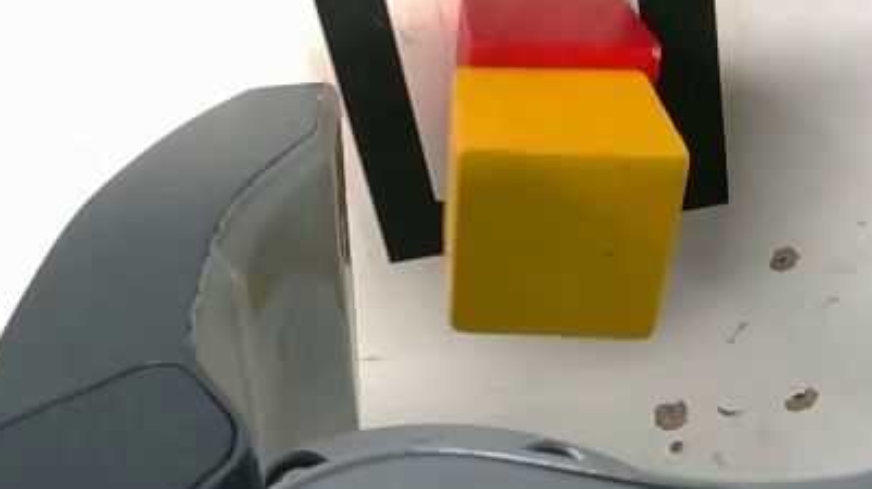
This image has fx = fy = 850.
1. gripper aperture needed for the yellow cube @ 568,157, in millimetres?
40
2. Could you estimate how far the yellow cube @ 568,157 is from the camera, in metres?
0.148
